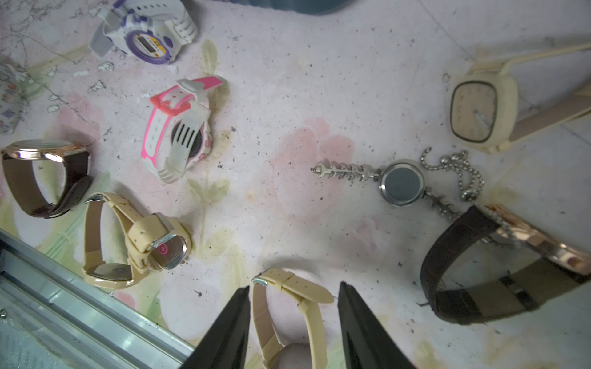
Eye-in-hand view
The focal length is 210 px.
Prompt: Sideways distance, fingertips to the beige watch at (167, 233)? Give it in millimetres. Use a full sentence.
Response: The side-to-side move that centers the gripper on the beige watch at (167, 233) is 78 mm to the left.

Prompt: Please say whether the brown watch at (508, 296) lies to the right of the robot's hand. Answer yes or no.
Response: Yes.

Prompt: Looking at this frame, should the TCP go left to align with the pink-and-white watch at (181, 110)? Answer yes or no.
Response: Yes.

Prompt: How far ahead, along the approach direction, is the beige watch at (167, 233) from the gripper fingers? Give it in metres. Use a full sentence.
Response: In the gripper's forward direction, the gap from the tips to the beige watch at (167, 233) measures 0.037 m.

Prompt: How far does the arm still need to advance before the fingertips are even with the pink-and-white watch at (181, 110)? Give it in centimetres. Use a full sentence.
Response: To be level with the pink-and-white watch at (181, 110), the gripper must still advance 6.9 cm.

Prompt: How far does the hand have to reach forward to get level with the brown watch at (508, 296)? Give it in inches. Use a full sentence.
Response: Along where the gripper points, the separation between its tips and the brown watch at (508, 296) is 0.5 in.

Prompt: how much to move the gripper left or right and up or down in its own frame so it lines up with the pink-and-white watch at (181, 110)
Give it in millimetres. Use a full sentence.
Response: The alignment correction needed for the pink-and-white watch at (181, 110) in the gripper's frame is 69 mm to the left and 67 mm up.

